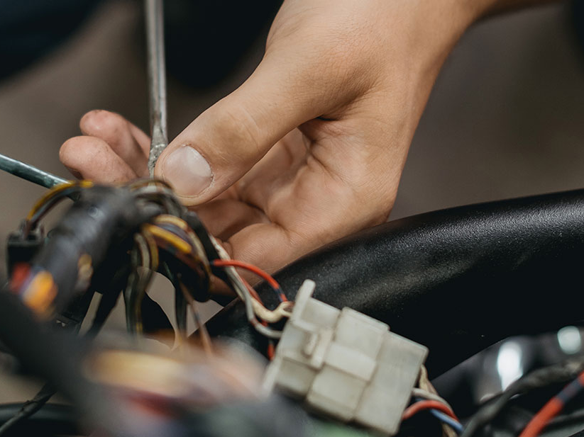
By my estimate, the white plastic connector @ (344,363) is 23.9 centimetres from the camera.
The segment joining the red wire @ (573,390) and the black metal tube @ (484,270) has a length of 8.0 centimetres.
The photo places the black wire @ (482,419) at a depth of 20.7 centimetres.
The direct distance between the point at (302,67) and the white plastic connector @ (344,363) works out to 17.5 centimetres.
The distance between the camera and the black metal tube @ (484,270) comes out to 27.8 centimetres.
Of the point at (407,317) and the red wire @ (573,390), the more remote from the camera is the point at (407,317).
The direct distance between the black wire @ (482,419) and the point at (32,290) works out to 12.4 centimetres.
